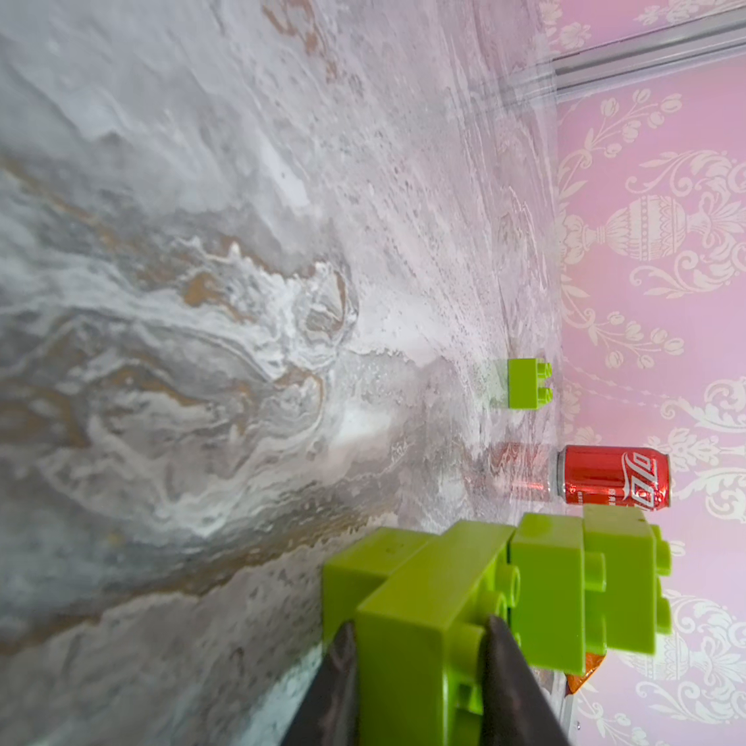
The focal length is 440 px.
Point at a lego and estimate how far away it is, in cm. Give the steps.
Location: (527, 371)
Edge pixels: (529, 358), (530, 409)
Size in pixels = sqrt((530 - 529)^2 + (409 - 358)^2) = 51 px
Physical size: about 3.2 cm
Distance from the camera = focal length * physical size / size in pixels = 440 * 3.2 / 51 = 27.6 cm
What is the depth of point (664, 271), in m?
0.598
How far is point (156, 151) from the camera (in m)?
0.072
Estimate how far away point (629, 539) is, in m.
0.129
